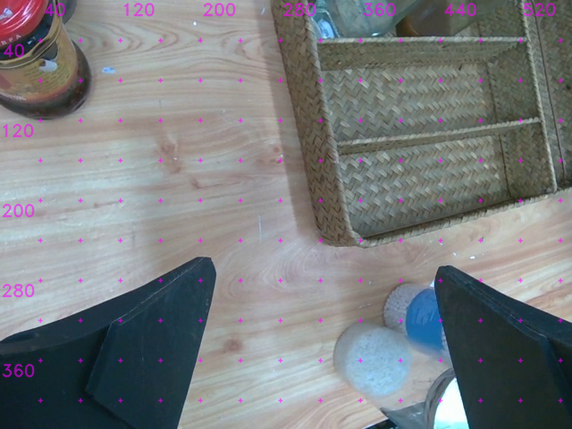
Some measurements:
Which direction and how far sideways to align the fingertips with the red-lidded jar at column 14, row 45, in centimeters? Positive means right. -14.7
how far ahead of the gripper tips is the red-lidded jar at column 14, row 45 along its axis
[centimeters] 9.4
